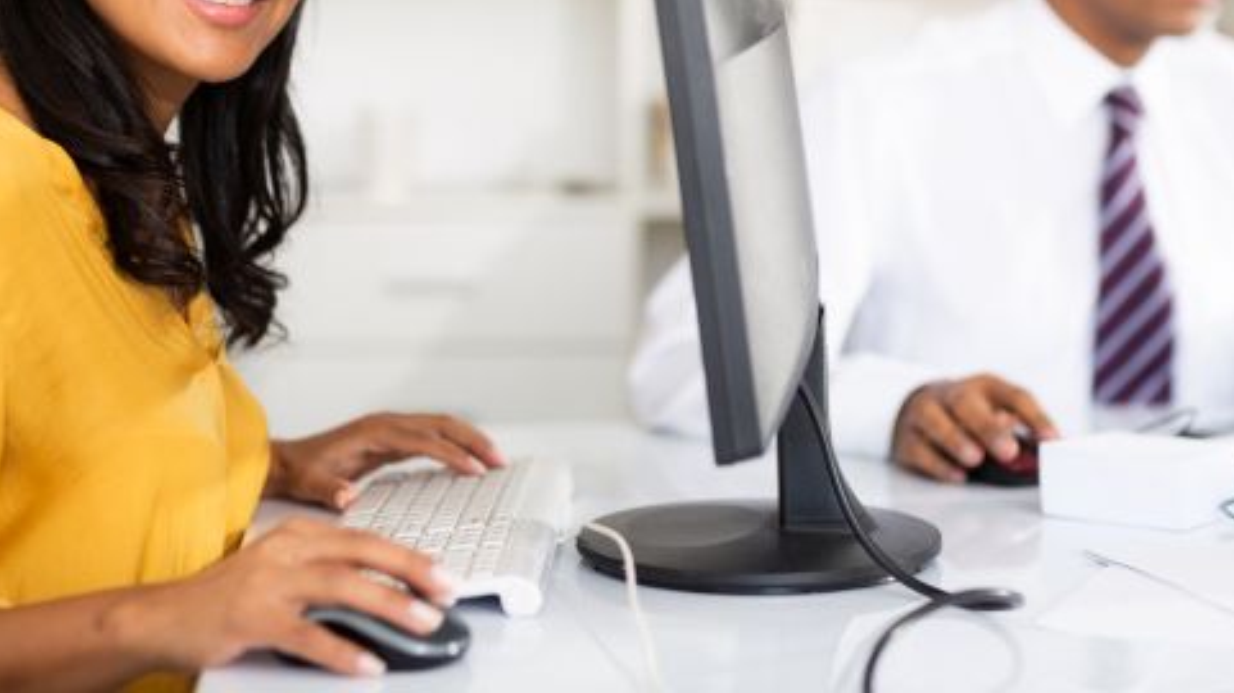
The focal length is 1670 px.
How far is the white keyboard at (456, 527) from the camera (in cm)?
112.8
